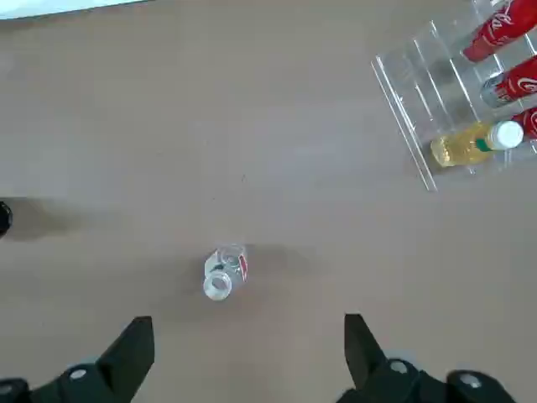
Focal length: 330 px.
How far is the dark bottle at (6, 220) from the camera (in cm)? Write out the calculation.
Physical size ~ 5.9 cm
Endpoints: (6, 204), (6, 232)
Apparent size = 232 - 204 = 28 px
Distance from the camera = focal length * physical size / apparent size = 330 * 5.9 / 28 = 69.5 cm
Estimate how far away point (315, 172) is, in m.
0.66
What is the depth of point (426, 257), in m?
0.66
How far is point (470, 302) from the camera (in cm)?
66.5
